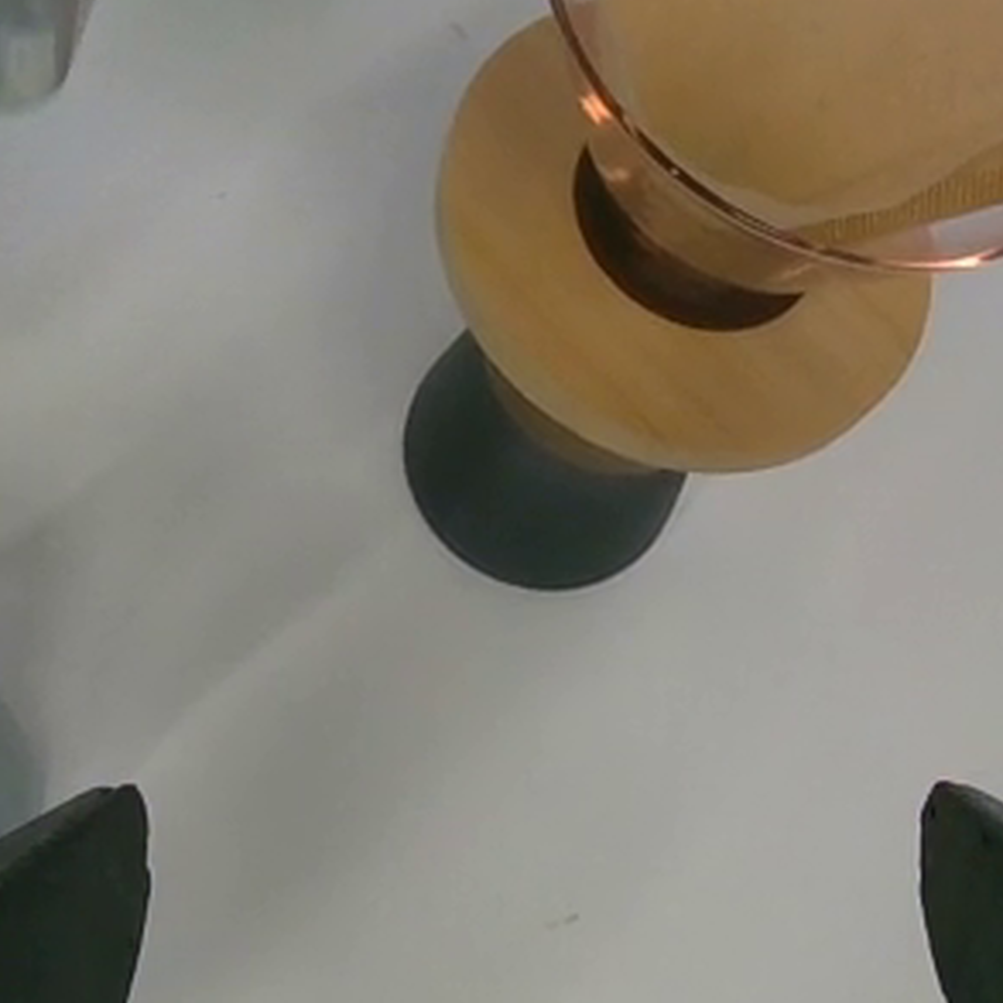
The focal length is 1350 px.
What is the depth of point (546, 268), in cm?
29.4
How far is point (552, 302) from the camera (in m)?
0.292
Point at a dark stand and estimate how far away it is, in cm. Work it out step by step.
Location: (542, 518)
Edges: (411, 413), (635, 558)
Size in pixels = sqrt((635 - 411)^2 + (558 - 413)^2) = 267 px
Actual size ≈ 8.3 cm
Distance = focal length * actual size / size in pixels = 1350 * 8.3 / 267 = 42.0 cm
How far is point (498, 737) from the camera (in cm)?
40.8
